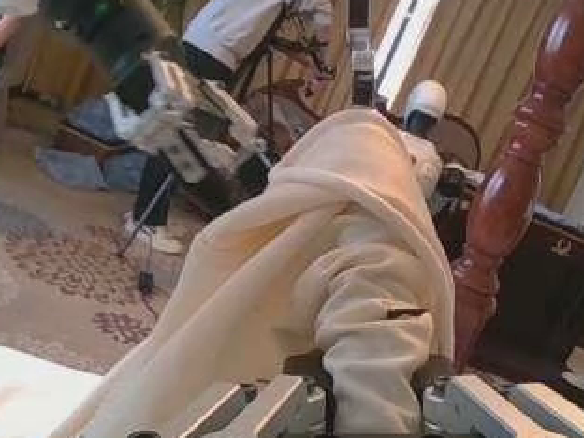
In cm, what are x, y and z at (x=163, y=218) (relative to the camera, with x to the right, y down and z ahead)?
(-58.1, -0.7, 337.5)

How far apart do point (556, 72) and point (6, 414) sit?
0.758 m

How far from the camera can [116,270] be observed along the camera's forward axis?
290.9 cm

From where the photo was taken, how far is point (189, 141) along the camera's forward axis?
0.393 m

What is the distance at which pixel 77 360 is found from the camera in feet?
7.076

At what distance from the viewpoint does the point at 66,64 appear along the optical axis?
5044 mm

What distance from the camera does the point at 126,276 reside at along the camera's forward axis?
2.903m

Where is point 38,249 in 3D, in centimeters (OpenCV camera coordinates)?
(-95.5, 11.5, 280.9)

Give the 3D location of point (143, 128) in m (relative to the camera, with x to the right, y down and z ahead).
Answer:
(-0.079, -0.049, 0.395)

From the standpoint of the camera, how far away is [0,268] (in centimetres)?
252.1

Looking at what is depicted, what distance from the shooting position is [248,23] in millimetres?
3190

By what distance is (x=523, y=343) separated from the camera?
3.601 m

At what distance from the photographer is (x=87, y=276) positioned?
2754mm
